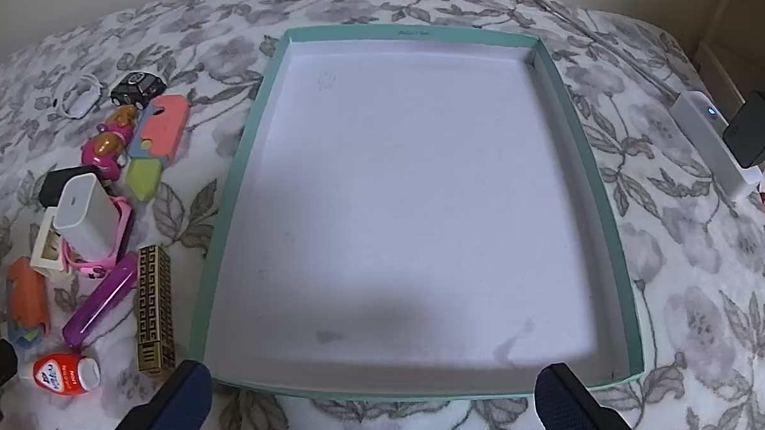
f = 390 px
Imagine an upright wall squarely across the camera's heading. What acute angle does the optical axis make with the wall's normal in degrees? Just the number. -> 57
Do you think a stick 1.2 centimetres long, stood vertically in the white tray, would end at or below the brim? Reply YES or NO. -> YES
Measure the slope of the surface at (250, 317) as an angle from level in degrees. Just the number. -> 0
